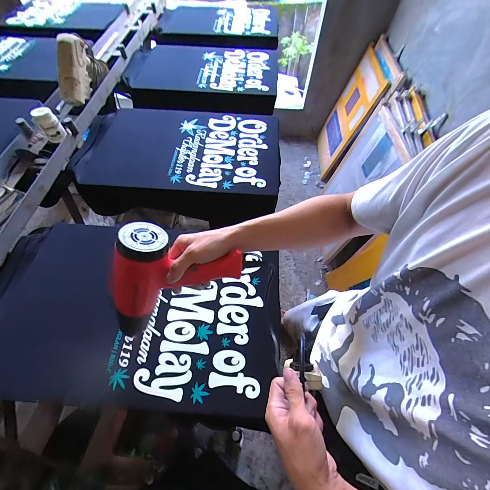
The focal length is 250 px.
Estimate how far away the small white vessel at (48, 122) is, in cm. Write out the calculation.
Edge pixels: (35, 108), (62, 141)
True span ~ 14.5 cm
Apparent span = sqrt((62 - 35)**2 + (141 - 108)**2) = 43 px
Distance = focal length * true span / apparent span = 250 * 14.5 / 43 = 84.3 cm
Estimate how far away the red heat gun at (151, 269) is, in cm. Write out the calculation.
Edge pixels: (111, 276), (240, 276)
True span ~ 22.0 cm
Apparent span = 240 - 111 = 129 px
Distance = focal length * true span / apparent span = 250 * 22.0 / 129 = 42.6 cm
